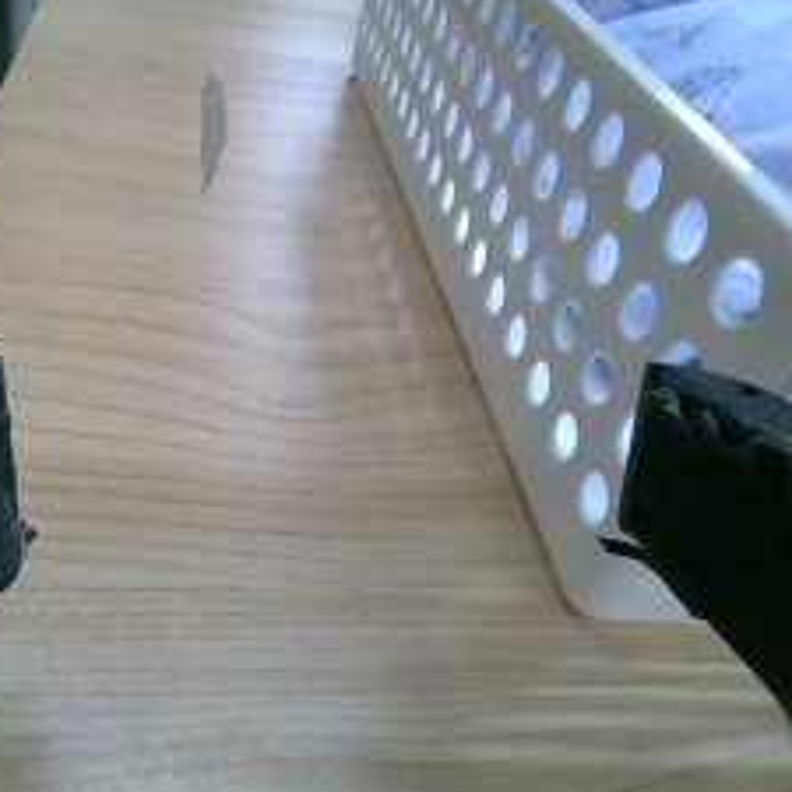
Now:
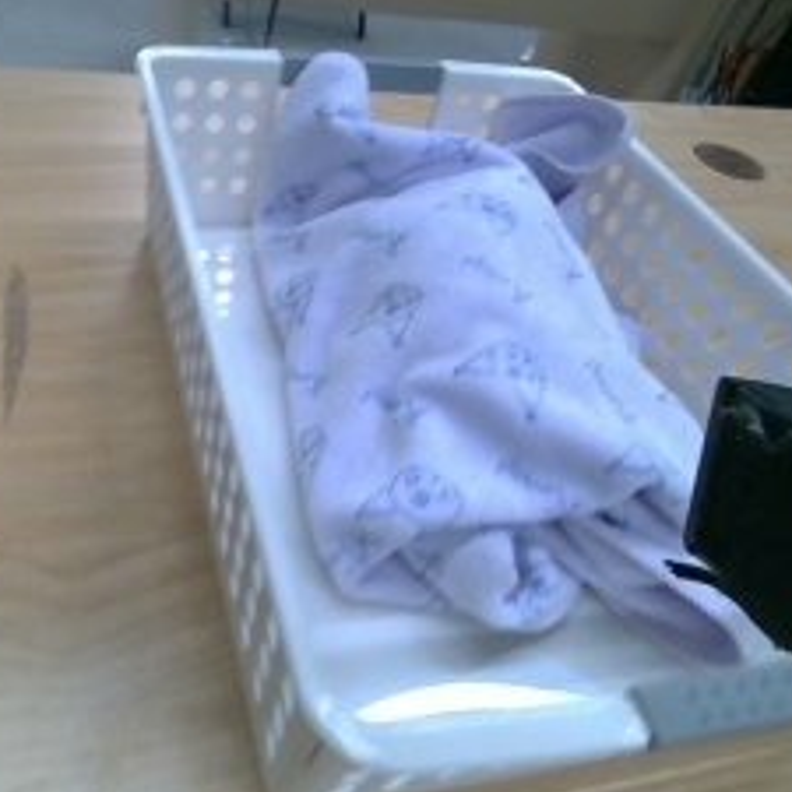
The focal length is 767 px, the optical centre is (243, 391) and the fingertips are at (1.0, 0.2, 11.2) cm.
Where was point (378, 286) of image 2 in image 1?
[669, 78]
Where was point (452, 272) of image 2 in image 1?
[781, 47]
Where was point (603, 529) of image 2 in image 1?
out of view
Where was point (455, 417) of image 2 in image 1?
out of view
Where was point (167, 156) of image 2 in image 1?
out of view
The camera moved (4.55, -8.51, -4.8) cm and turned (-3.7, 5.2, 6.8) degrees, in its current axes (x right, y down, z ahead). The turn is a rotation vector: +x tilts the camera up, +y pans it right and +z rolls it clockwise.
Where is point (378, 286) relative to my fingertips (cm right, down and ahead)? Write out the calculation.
Same point in image 1: (669, 78)
Lens distortion: small
With the camera's turn undone = (669, 78) rotated by (3.7, -5.2, -6.8) degrees = (552, -11)
Parallax in y = -11 - 286 = -297 px
Pixels from centre = -11 - 391 = -402 px
Depth = (focal length · move down - pixels from centre · move ahead) / parallax = (767 · (-8.51) - (-402) · (-4.8)) / (-297) = (-6527.17 - 1929.6) / (-297) = -8456.77 / (-297) = 28.5 cm
Right of the camera = (x - centre x) · depth / focal length = (378 - 243) · 28.5 / 767 = 5.0 cm
Down from the camera = (y - centre y) · depth / focal length = (286 - 391) · 28.5 / 767 = -3.9 cm
From the fingertips = (right, down, depth) - fingertips = (5.0, -3.9, 28.5) - (1.0, 0.2, 11.2) = (4.0, -4.1, 17.3) cm
Is that point where the fingertips would close? no
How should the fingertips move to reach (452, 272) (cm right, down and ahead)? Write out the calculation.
Same point in image 1: (781, 47)
Lens distortion: small
With the camera's turn undone = (781, 47) rotated by (3.7, -5.2, -6.8) degrees = (654, -50)
Parallax in y = -50 - 272 = -322 px
Pixels from centre = -50 - 391 = -441 px
Depth = (focal length · move down - pixels from centre · move ahead) / parallax = (767 · (-8.51) - (-441) · (-4.8)) / (-322) = (-6527.17 - 2116.8) / (-322) = -8643.97 / (-322) = 26.8 cm
Right of the camera = (x - centre x) · depth / focal length = (452 - 243) · 26.8 / 767 = 7.3 cm
Down from the camera = (y - centre y) · depth / focal length = (272 - 391) · 26.8 / 767 = -4.2 cm
From the fingertips = (right, down, depth) - fingertips = (7.3, -4.2, 26.8) - (1.0, 0.2, 11.2) = (6.3, -4.4, 15.6) cm
Is that point where the fingertips would close? no
